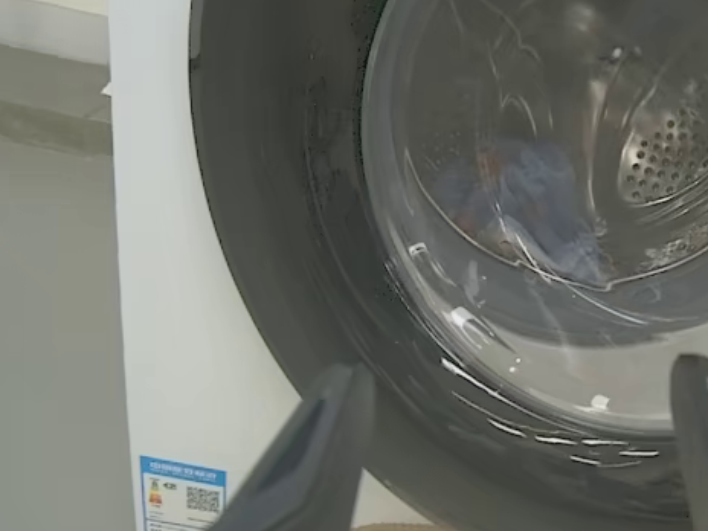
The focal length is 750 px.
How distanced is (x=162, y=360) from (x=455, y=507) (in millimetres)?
230

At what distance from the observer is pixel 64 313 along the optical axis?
3.094 feet

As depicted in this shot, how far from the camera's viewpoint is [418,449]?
443mm

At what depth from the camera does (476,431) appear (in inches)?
17.83

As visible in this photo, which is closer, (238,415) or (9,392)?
(238,415)

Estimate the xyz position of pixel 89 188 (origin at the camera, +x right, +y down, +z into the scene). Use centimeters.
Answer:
(-37.7, -11.3, 120.3)

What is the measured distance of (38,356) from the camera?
0.88 m

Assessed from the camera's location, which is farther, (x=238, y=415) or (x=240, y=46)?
(x=238, y=415)

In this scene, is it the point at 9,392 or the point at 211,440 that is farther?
the point at 9,392

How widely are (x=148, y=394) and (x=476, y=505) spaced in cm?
25.5

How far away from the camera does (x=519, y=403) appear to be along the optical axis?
45.4cm

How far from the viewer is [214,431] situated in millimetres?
569

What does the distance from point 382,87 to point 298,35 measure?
5.5 cm

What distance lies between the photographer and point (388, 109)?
0.43m

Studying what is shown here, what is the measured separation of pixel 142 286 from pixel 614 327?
0.31 meters

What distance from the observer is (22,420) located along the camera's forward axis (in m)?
0.80

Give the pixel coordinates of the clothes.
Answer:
(525, 197)

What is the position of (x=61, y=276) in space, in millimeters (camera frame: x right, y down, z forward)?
(-345, 14, 1007)
